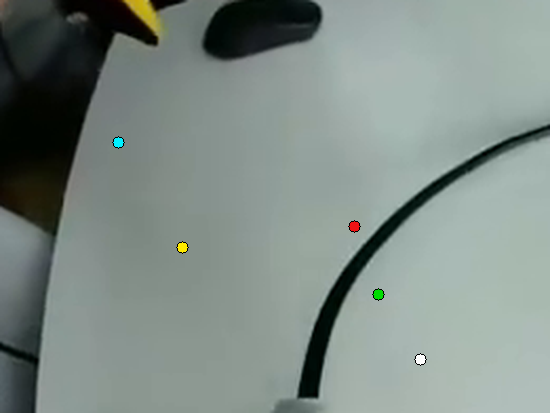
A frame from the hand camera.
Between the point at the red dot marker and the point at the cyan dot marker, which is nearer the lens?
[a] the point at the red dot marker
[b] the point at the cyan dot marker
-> a
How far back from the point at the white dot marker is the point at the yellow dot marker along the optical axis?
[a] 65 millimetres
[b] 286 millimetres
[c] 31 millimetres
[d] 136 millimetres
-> a
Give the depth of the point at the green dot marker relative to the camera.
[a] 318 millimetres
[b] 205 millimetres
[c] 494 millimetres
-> b
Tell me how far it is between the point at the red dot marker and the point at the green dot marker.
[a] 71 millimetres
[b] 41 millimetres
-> b
